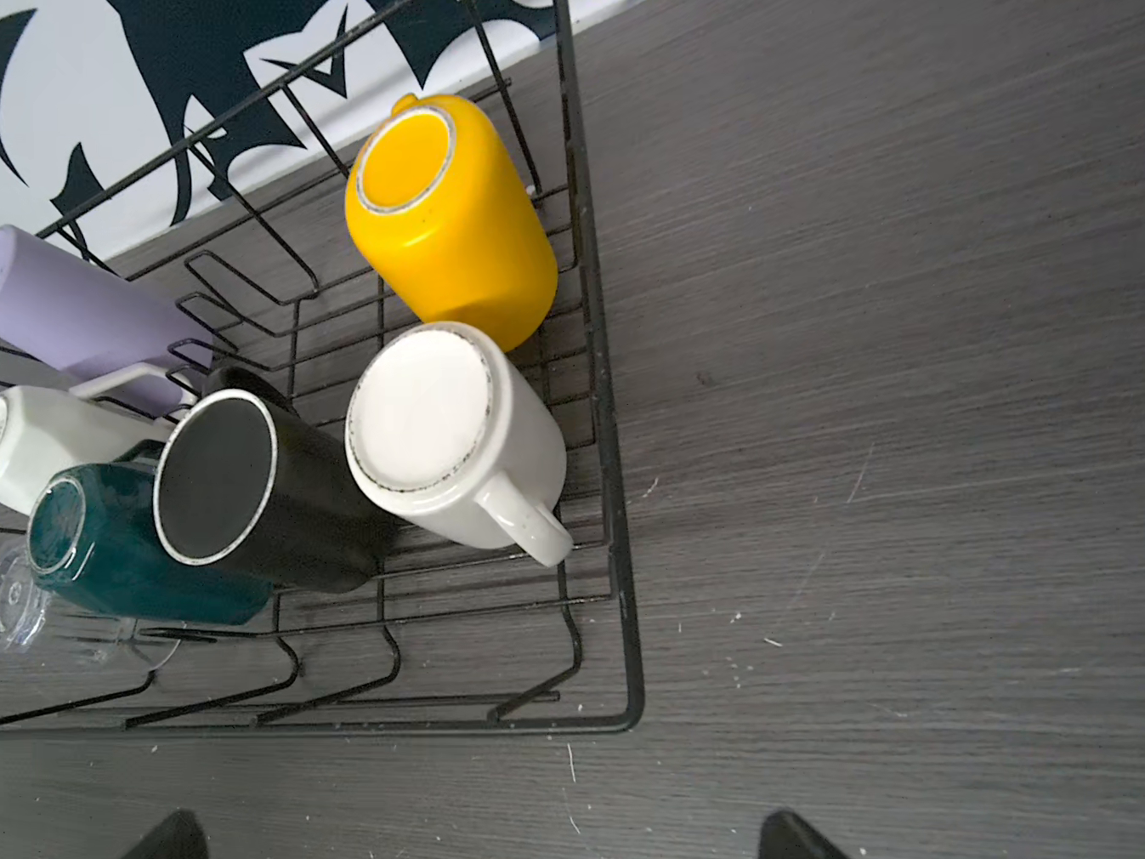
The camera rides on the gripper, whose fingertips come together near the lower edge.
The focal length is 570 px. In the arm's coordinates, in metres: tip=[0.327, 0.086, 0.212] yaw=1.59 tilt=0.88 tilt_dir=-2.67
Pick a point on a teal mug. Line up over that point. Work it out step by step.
Teal mug: at (99, 558)
Going straight down, the gripper lands at: (695, 754)
Error right in the image ≈ -0.242 m
Error up in the image ≈ 0.080 m
Image right, in the arm's axes = (cos(yaw), sin(yaw)) = (cos(1.59), sin(1.59)) = (-0.019, 1.000)
Image up, in the arm's axes = (-sin(yaw), cos(yaw)) = (-1.000, -0.019)
Move = error right · image right + error up · image up = -0.242 · (-0.019, 1.000) + 0.080 · (-1.000, -0.019) = (-0.075, -0.244) m
New position = tip + move = (0.327, 0.086) + (-0.075, -0.244) = (0.252, -0.158) m
Length of the move = √((-0.075)² + (-0.244)²) = 0.255 m
Already lined up (within 0.02 m)? 0.255 ≥ 0.02, so no
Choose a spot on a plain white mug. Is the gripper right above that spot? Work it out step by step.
Plain white mug: at (456, 448)
Going straight down, the gripper lands at: (695, 754)
Error right in the image ≈ -0.063 m
Error up in the image ≈ 0.110 m
Image right, in the arm's axes = (cos(yaw), sin(yaw)) = (cos(1.59), sin(1.59)) = (-0.019, 1.000)
Image up, in the arm's axes = (-sin(yaw), cos(yaw)) = (-1.000, -0.019)
Move = error right · image right + error up · image up = -0.063 · (-0.019, 1.000) + 0.110 · (-1.000, -0.019) = (-0.109, -0.065) m
New position = tip + move = (0.327, 0.086) + (-0.109, -0.065) = (0.218, 0.021) m
Length of the move = √((-0.109)² + (-0.065)²) = 0.127 m
Lined up (within 0.02 m)? 0.127 ≥ 0.02, so no
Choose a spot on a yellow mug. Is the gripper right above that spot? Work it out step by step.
Yellow mug: at (444, 224)
Going straight down, the gripper lands at: (695, 754)
Error right in the image ≈ -0.064 m
Error up in the image ≈ 0.204 m
Image right, in the arm's axes = (cos(yaw), sin(yaw)) = (cos(1.59), sin(1.59)) = (-0.019, 1.000)
Image up, in the arm's axes = (-sin(yaw), cos(yaw)) = (-1.000, -0.019)
Move = error right · image right + error up · image up = -0.064 · (-0.019, 1.000) + 0.204 · (-1.000, -0.019) = (-0.203, -0.068) m
New position = tip + move = (0.327, 0.086) + (-0.203, -0.068) = (0.124, 0.018) m
Length of the move = √((-0.203)² + (-0.068)²) = 0.214 m
Lined up (within 0.02 m)? 0.214 ≥ 0.02, so no
